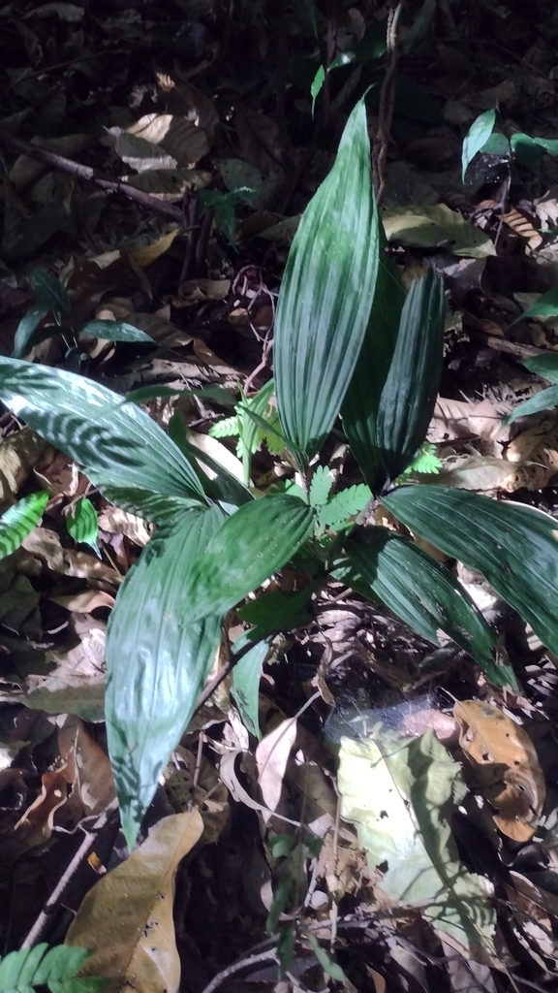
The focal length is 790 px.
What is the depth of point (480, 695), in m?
0.63
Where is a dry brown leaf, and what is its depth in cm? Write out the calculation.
Location: (503, 767)
Opposite edges: (474, 700), (532, 835)
Size in pixels = sqrt((532 - 474)^2 + (835 - 700)^2) = 147 px
True size ≈ 11.0 cm
Depth = focal length * true size / size in pixels = 790 * 11.0 / 147 = 59.1 cm
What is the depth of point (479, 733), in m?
0.59
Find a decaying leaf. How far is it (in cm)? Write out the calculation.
Location: (414, 830)
Opposite edges: (368, 739), (476, 953)
Size in pixels = sqrt((476 - 368)^2 + (953 - 739)^2) = 240 px
True size ≈ 16.7 cm
Depth = focal length * true size / size in pixels = 790 * 16.7 / 240 = 55.0 cm
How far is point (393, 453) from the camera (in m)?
0.52
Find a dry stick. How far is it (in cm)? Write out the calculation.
Location: (68, 876)
Opposite edges: (25, 947), (112, 800)
Size in pixels = sqrt((112 - 25)^2 + (947 - 800)^2) = 171 px
True size ≈ 11.7 cm
Depth = focal length * true size / size in pixels = 790 * 11.7 / 171 = 54.1 cm
